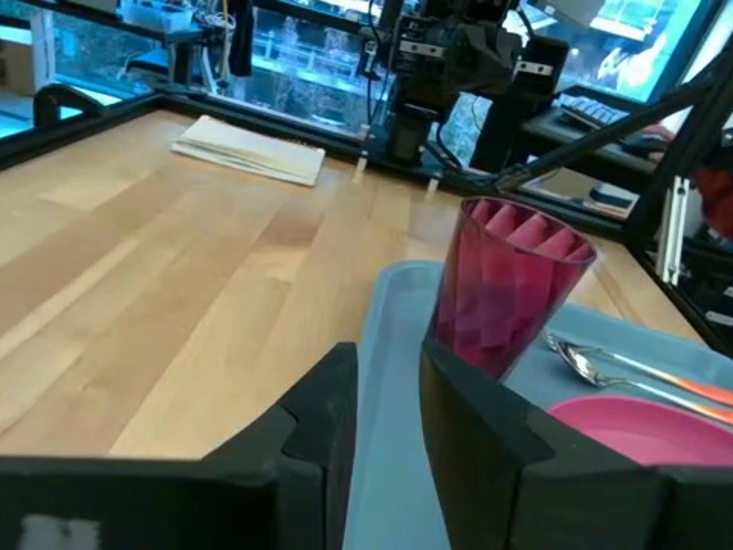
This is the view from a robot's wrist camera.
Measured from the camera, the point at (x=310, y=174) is 62.5 cm away.
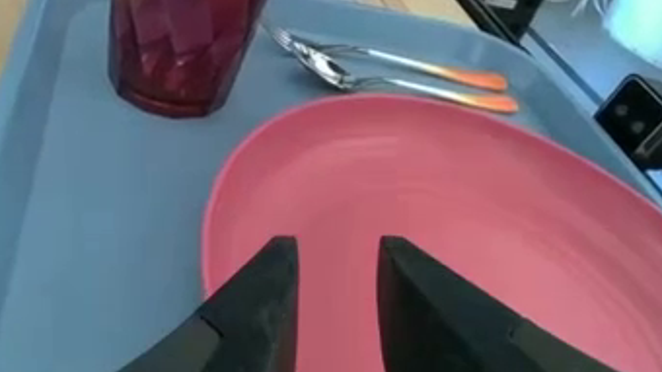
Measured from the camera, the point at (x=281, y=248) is 9.9 cm away.
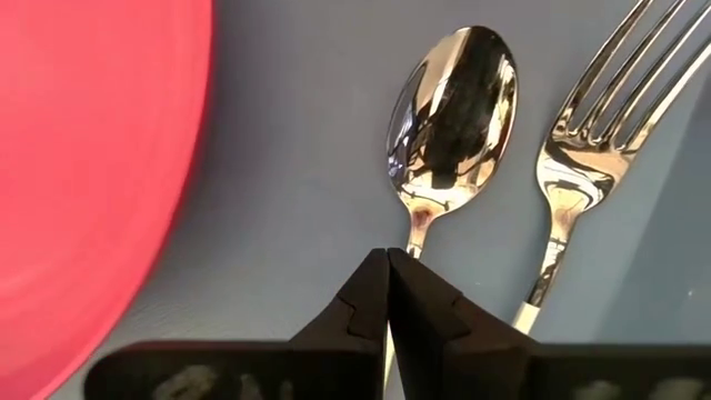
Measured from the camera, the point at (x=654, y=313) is 10.6 cm away.
